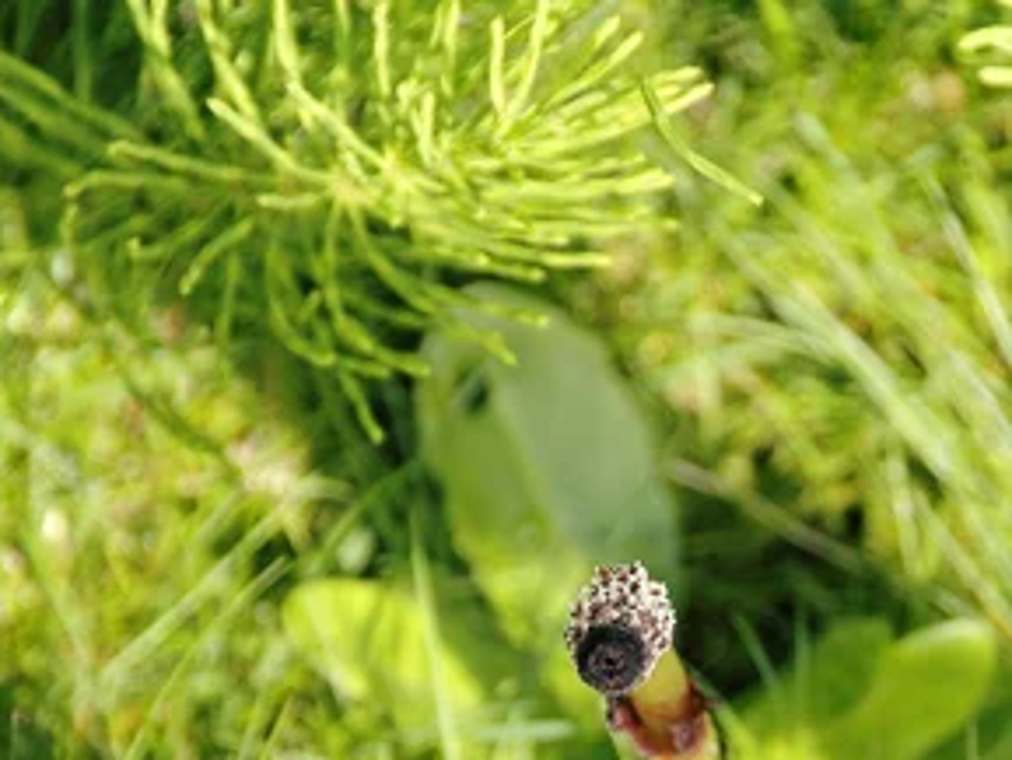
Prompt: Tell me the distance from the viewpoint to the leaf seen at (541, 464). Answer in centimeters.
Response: 50.8 cm from the camera.

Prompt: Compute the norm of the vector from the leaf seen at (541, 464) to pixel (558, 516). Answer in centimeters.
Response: roughly 0.8 cm

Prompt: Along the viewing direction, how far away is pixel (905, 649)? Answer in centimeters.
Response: Somewhere near 49.4 cm.

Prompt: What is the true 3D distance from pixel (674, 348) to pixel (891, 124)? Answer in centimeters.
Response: My estimate is 5.1 cm.

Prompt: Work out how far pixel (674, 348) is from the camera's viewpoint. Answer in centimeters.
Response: Roughly 54.1 cm from the viewpoint.

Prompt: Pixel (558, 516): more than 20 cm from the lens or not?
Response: Yes.

